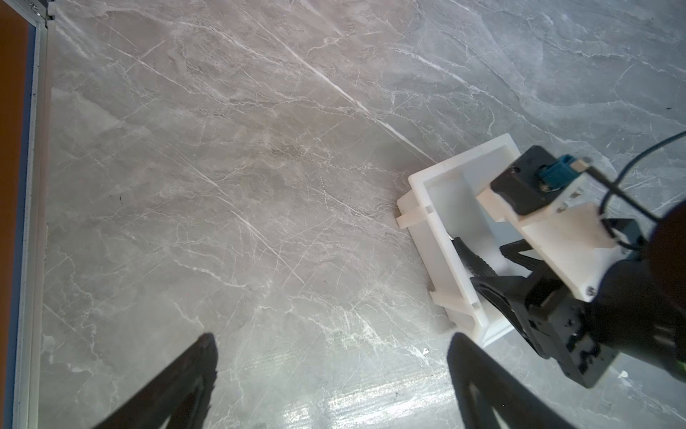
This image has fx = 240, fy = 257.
Work out how far the surface at (165,202) is from the camera's viewpoint. Use a full sentence.
From where the picture was taken, the surface at (165,202) is about 0.284 meters away.
what depth is the surface at (115,296) at
Use a full sentence.
Relative to the camera, the surface at (115,296) sits at a depth of 0.260 meters.
In this image, is the surface at (600,151) over 0.22 meters away from the camera?
Yes.
How far is the surface at (421,63) from where the picture was taken? Use a full sentence.
From the lens, the surface at (421,63) is about 0.355 meters away.
